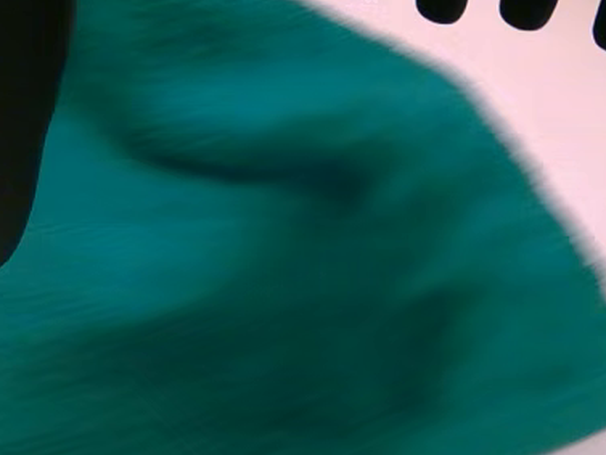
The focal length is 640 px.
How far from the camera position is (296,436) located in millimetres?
210

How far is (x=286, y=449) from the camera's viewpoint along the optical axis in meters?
0.21

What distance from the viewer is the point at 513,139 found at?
0.36 meters

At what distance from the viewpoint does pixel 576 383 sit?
0.25 metres

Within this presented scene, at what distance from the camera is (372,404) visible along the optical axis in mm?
224

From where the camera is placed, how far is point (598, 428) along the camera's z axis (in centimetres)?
23.8

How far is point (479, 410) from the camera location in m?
0.23

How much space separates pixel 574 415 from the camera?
239mm
